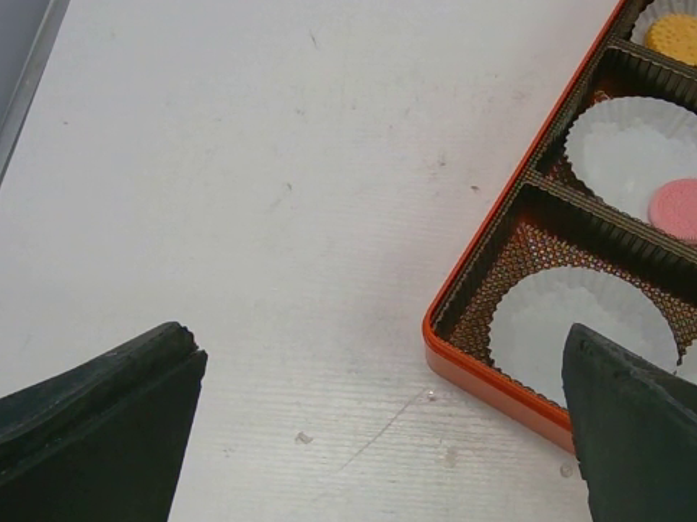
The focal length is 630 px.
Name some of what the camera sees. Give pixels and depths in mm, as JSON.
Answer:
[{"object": "orange box", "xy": [456, 362], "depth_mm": 292}]

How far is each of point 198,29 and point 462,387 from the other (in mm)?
316

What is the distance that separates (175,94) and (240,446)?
0.797 ft

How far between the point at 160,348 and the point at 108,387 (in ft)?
0.07

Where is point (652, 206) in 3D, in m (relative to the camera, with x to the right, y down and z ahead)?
(0.173, -0.031, 0.341)

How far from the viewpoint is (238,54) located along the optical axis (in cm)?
44.5

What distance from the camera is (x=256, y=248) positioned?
38.3cm

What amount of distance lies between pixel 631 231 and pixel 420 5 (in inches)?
9.17

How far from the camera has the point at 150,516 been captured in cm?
12.3

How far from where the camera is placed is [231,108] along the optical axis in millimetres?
427

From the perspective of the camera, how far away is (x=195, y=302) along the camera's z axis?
0.38 m

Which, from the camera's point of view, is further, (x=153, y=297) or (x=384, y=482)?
(x=153, y=297)

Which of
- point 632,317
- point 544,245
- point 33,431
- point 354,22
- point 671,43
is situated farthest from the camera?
point 354,22

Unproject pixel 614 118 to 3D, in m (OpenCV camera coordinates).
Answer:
(0.159, -0.085, 0.361)

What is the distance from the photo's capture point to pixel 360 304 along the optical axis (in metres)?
0.36

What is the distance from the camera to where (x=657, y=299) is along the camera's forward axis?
32.0cm

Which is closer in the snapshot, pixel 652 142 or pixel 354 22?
pixel 652 142

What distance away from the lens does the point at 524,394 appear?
11.15 inches
